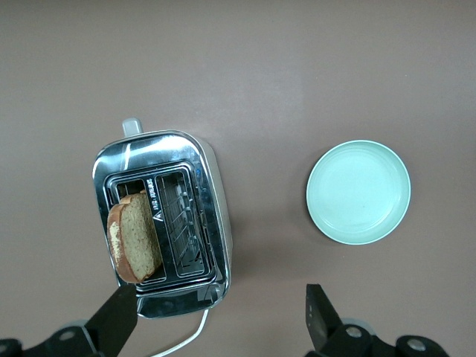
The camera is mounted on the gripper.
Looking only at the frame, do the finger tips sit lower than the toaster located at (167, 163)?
yes
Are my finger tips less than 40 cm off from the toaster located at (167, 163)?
yes
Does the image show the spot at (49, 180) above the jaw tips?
yes
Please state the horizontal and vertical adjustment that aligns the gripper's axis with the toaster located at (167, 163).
left by 8.2 cm, up by 6.7 cm
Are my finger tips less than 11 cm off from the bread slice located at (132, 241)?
no
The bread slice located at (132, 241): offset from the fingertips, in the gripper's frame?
left by 12.1 cm, down by 2.7 cm, forward by 18.4 cm
